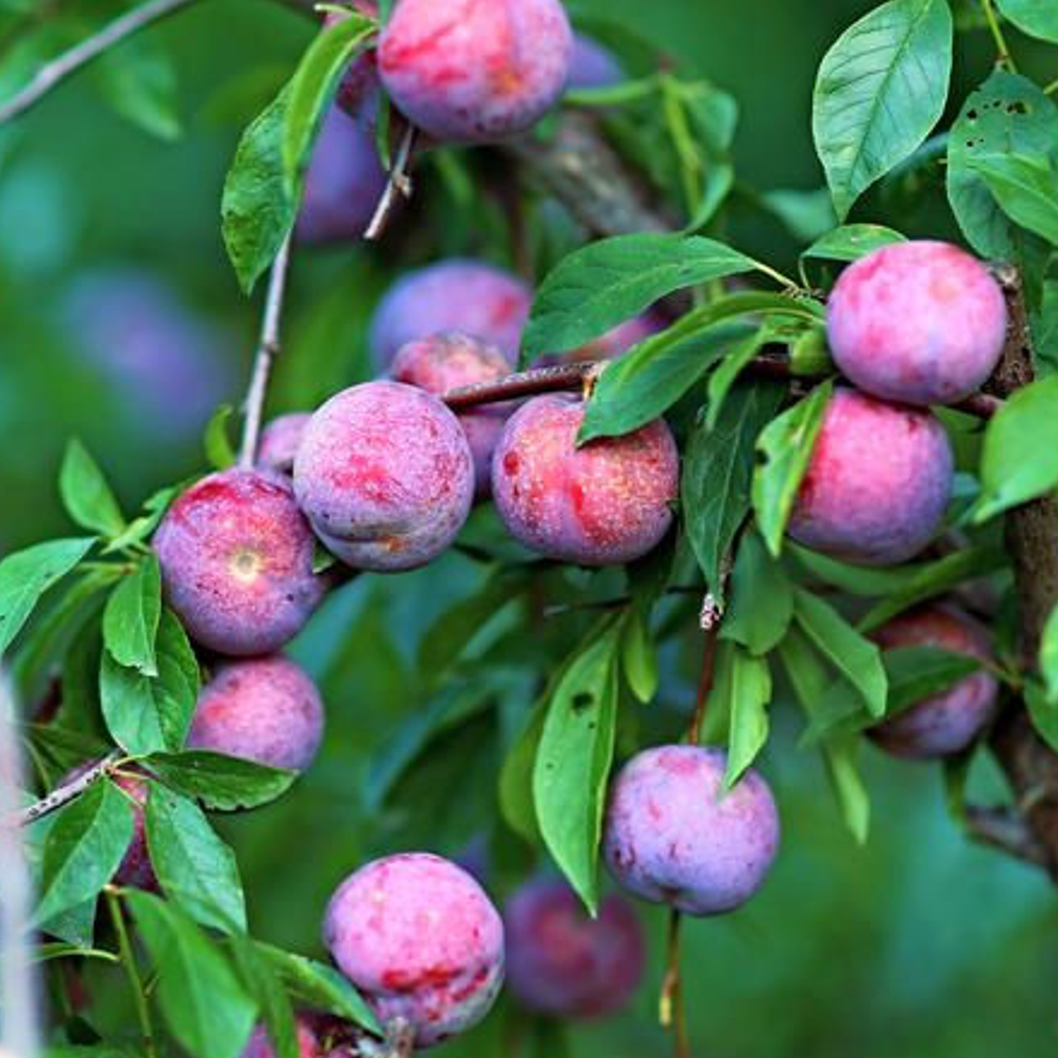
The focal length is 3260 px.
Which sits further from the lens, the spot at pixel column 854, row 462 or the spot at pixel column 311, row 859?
The spot at pixel column 311, row 859

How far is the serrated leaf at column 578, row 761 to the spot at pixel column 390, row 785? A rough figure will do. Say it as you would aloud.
Fifteen centimetres

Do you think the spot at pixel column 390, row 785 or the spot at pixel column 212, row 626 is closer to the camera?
The spot at pixel column 212, row 626

